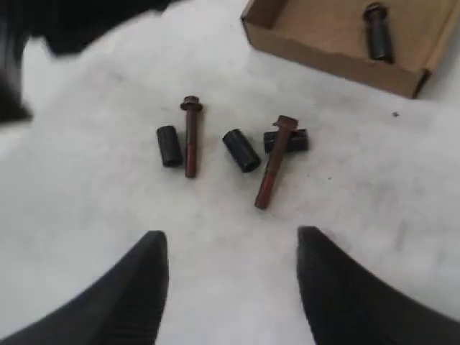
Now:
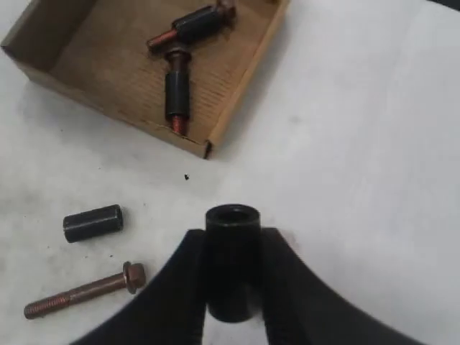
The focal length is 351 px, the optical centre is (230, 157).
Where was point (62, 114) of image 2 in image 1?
[279, 72]
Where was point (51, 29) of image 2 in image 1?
[271, 5]
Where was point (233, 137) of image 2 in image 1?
[439, 78]
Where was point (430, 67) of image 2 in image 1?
out of view
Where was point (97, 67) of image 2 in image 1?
[304, 33]
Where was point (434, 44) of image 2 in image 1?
out of view
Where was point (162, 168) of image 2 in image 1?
[369, 108]
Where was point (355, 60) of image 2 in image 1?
out of view
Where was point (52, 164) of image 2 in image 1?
[273, 109]
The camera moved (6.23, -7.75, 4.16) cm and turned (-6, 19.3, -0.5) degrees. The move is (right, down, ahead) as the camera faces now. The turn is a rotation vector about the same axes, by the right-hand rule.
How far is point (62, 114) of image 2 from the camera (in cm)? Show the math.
In image 1: (279, 72)
Lens distortion: small
Without the rotation = (279, 72) rotated by (6, -19.3, 0.5) degrees = (160, 30)
Disparity in x = 160 − 62 = 98 px
Pixels from centre = 160 − 230 = -70 px
Depth = (focal length × move right − pixels from centre × move ahead) ÷ disparity = (351 × 6.23 − (-70) × 4.16) ÷ 98 = (2186.73 − (-291.2)) ÷ 98 = 2477.93 ÷ 98 = 25.3 cm
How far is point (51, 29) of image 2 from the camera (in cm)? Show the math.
In image 1: (271, 5)
Lens distortion: small
Without the rotation = (271, 5) rotated by (6, -19.3, 0.5) degrees = (152, -44)
Disparity in x = 152 − 51 = 101 px
Pixels from centre = 152 − 230 = -78 px
Depth = (focal length × move right − pixels from centre × move ahead) ÷ disparity = (351 × 6.23 − (-78) × 4.16) ÷ 101 = (2186.73 − (-324.48)) ÷ 101 = 2511.21 ÷ 101 = 24.9 cm
